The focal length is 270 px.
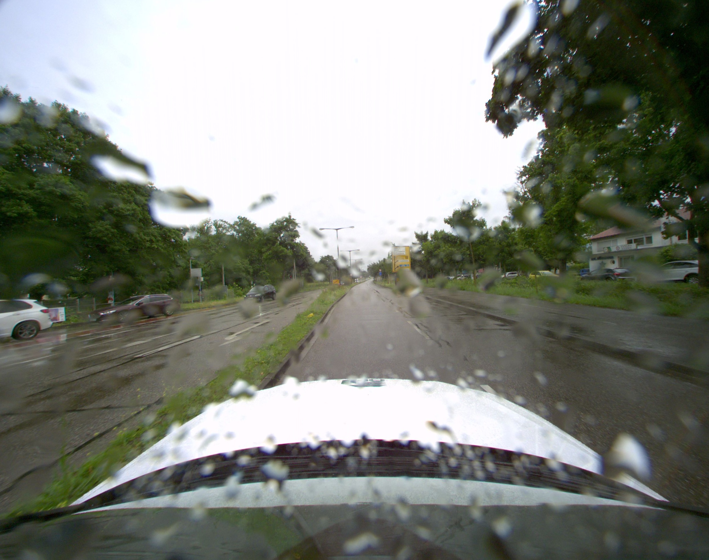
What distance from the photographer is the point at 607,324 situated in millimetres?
6775

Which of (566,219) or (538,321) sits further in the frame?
(566,219)

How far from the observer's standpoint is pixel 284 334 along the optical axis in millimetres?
6676

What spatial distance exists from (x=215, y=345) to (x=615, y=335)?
9.19 m

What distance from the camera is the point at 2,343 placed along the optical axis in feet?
34.2

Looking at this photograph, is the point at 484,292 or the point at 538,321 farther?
the point at 484,292

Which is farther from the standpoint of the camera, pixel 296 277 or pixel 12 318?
pixel 296 277

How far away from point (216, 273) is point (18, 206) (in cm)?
3679

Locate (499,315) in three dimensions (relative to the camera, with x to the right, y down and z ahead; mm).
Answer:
(4988, 1302, 9449)

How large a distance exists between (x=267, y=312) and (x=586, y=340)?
12.8 m

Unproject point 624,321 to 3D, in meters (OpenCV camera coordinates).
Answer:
(6.89, 1.11, 6.90)

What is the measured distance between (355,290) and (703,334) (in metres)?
32.7

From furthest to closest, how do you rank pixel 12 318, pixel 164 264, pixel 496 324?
1. pixel 164 264
2. pixel 12 318
3. pixel 496 324

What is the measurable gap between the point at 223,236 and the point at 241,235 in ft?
16.1

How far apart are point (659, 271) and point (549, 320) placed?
1801 cm

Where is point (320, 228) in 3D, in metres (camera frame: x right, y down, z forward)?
(-6.38, -7.95, 43.05)

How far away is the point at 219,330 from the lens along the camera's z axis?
8.90 metres

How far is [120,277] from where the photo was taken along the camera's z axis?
29.6m

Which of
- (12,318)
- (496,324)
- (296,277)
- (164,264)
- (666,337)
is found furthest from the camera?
(296,277)

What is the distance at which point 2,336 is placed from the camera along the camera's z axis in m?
10.5

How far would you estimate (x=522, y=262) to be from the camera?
58.0 meters

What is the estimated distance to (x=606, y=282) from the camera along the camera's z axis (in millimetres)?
18454

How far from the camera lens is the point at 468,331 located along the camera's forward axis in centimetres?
727
